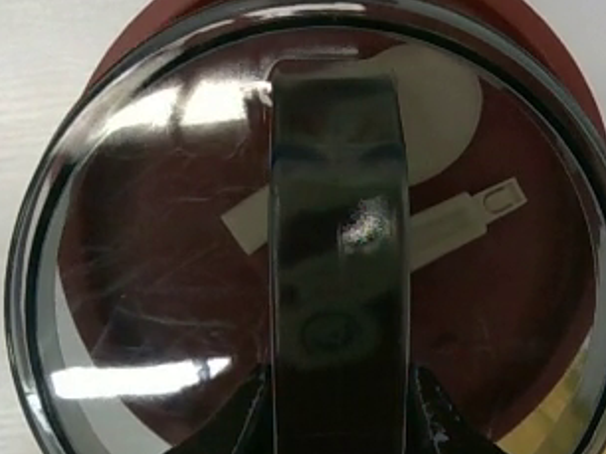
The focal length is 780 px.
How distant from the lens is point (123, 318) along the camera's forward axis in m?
0.184

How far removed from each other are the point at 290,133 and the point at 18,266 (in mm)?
71

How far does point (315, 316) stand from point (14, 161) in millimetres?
254

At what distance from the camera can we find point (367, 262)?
0.443ft

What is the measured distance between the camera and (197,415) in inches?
7.48

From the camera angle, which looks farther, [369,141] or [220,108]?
[220,108]

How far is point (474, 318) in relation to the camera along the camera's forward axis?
197mm

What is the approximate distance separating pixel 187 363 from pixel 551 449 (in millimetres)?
92

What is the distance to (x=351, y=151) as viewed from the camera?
140 mm

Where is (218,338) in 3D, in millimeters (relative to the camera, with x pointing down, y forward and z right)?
(27, 188, -20)

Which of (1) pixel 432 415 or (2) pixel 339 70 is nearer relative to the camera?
(1) pixel 432 415

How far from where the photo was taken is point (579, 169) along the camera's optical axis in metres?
0.172

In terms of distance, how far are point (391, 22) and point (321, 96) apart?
1.01 inches

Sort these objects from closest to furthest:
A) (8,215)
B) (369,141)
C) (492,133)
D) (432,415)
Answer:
(432,415) < (369,141) < (492,133) < (8,215)

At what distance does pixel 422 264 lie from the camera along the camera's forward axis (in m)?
0.195

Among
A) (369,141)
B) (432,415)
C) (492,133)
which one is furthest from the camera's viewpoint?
(492,133)

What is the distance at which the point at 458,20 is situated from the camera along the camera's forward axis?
164 millimetres

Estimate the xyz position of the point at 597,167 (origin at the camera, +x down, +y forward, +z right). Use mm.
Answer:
(-13, 170, 66)

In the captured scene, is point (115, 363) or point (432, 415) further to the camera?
point (115, 363)

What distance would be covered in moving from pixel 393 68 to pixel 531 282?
65 millimetres

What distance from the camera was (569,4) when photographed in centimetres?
36.5

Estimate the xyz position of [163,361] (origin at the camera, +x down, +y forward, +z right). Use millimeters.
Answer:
(33, 188, -33)

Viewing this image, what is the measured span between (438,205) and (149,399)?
8.5 cm
